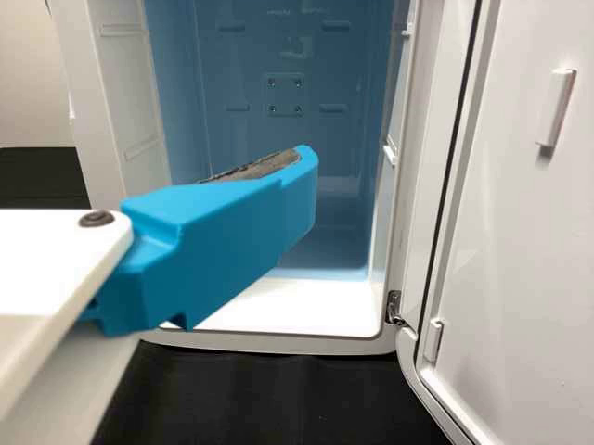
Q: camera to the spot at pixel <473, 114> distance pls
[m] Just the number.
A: 0.233
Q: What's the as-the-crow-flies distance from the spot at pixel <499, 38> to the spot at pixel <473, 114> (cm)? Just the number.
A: 4.0
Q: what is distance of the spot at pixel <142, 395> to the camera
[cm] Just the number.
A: 34.9
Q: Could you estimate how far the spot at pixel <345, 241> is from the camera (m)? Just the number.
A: 0.515
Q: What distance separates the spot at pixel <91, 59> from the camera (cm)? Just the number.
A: 28.2
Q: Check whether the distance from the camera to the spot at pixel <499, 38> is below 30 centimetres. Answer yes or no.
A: yes
